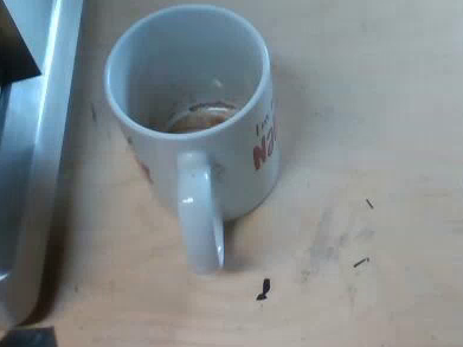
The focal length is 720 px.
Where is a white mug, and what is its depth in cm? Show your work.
Location: (187, 69)
Edge pixels: (156, 13), (254, 208)
Apparent size = √((254 − 156)² + (208 − 13)²) = 218 px
Real size ≈ 12.0 cm
Depth = focal length × real size / apparent size = 720 × 12.0 / 218 = 39.6 cm
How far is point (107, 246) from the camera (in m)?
0.420
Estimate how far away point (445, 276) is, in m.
0.395
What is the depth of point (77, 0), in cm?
47.3
